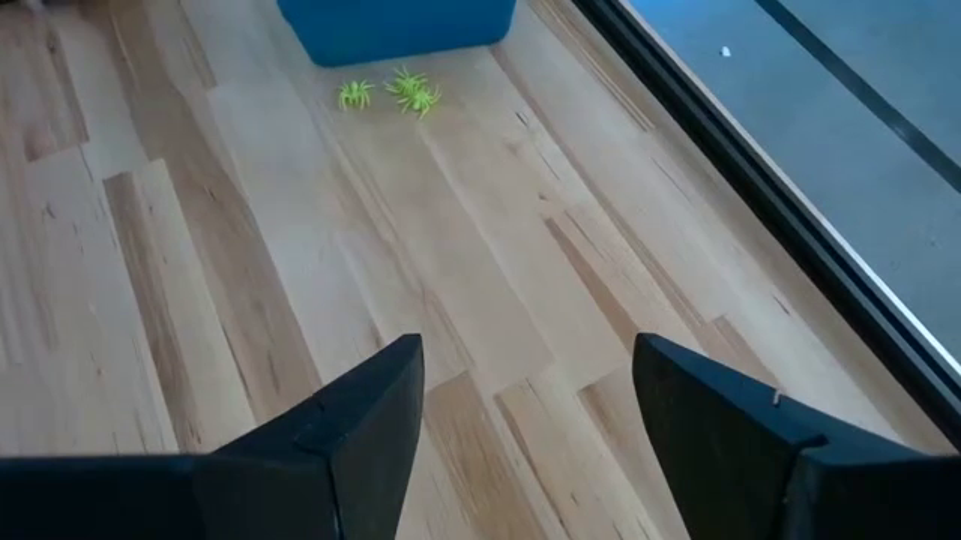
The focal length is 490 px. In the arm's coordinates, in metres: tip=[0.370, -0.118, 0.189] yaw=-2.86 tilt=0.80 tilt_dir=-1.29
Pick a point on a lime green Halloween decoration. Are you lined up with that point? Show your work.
Lime green Halloween decoration: at (355, 90)
Where the gripper would land if it went straight down: (508, 443)
Gap right in the image: about -0.118 m
Gap up in the image: about 0.261 m
Image right, in the arm's axes = (cos(yaw), sin(yaw)) = (cos(-2.86), sin(-2.86)) = (-0.961, -0.278)
Image up, in the arm's axes = (-sin(yaw), cos(yaw)) = (0.278, -0.961)
Move = gap right * image right + gap up * image up = -0.118 * (-0.961, -0.278) + 0.261 * (0.278, -0.961) = (0.186, -0.218) m
New position = tip + move = (0.370, -0.118) + (0.186, -0.218) = (0.556, -0.336) m
Distance to move = sqrt(0.186^2 + (-0.218)^2) = 0.287 m
Lined up (within 0.02 m)? 0.287 >= 0.02, so no
